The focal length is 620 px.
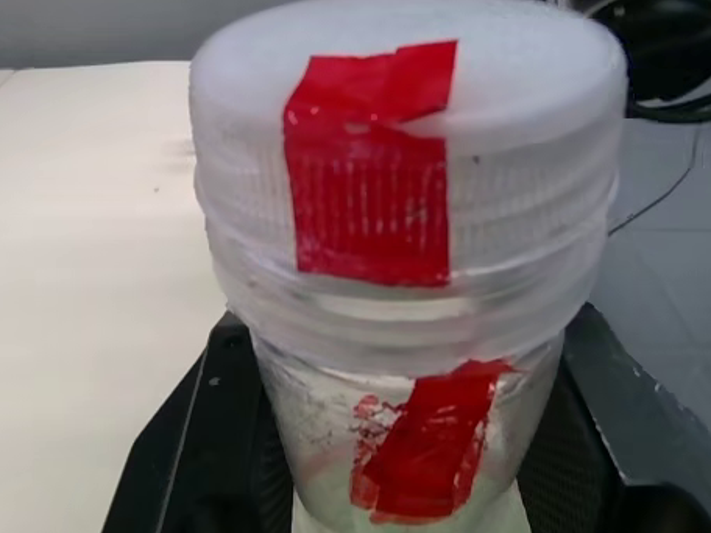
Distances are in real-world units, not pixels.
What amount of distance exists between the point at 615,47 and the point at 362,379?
4.3 cm

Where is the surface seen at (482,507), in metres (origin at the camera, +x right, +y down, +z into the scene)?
(0.014, 0.027, 0.070)

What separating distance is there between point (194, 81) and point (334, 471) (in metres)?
0.044

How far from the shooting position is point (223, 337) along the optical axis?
72 mm

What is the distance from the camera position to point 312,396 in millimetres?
62

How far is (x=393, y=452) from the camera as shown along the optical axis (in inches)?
2.43

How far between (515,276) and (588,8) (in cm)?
24.5

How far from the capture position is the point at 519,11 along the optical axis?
0.068 m

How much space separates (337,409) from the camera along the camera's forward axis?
0.201 ft

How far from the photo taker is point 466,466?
0.208 ft

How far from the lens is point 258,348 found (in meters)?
0.065

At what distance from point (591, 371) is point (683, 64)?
249 millimetres

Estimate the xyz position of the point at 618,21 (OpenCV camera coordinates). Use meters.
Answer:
(0.110, -0.103, 0.255)

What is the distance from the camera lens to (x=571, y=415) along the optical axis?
6.2cm
